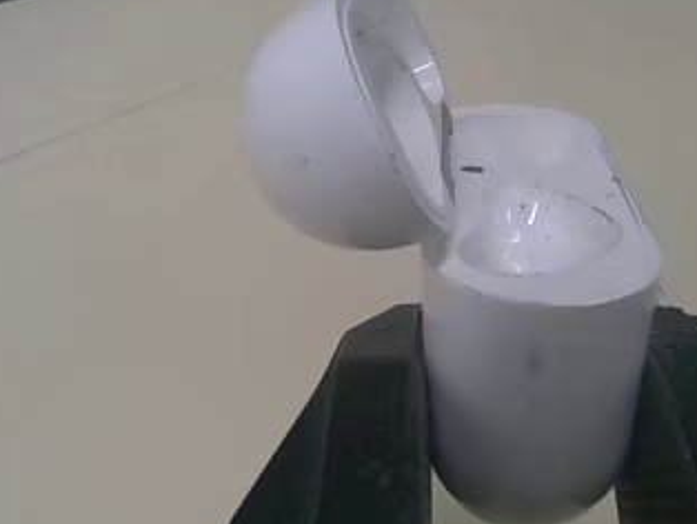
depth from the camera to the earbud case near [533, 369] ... 2.8 inches
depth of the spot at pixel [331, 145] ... 2.8 inches
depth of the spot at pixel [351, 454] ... 2.6 inches
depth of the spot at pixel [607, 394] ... 2.9 inches
